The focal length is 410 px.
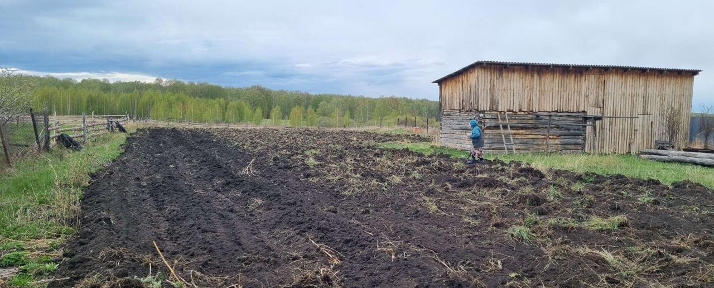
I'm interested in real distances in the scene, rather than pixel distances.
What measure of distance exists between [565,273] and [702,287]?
1221mm

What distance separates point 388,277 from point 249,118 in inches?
2361

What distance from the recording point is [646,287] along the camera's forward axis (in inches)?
164

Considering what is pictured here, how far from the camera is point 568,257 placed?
16.5 feet

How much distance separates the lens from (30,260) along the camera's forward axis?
4.83 m

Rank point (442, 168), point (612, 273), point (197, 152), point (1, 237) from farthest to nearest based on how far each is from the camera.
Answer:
point (197, 152) > point (442, 168) > point (1, 237) > point (612, 273)

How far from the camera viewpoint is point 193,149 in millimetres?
18141

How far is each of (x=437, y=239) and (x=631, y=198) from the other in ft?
15.9

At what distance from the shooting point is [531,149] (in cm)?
1833

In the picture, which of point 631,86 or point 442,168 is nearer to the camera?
point 442,168

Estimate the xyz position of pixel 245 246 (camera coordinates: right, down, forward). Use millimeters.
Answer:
(-1493, 1374, 5500)

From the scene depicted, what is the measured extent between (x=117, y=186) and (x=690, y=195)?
11926mm

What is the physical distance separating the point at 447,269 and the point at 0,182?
388 inches

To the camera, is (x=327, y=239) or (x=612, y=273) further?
(x=327, y=239)

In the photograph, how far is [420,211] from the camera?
732 centimetres

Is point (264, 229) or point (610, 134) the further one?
point (610, 134)

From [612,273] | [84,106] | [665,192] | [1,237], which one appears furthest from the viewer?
[84,106]

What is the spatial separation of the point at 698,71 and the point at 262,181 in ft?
69.2

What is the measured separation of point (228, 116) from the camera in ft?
204

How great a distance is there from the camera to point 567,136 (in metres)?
18.8

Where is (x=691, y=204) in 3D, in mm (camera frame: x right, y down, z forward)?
(6141, 1110, 7555)

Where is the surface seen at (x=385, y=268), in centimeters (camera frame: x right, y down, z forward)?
(33, 145, 482)

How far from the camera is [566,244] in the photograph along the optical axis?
5.49 metres
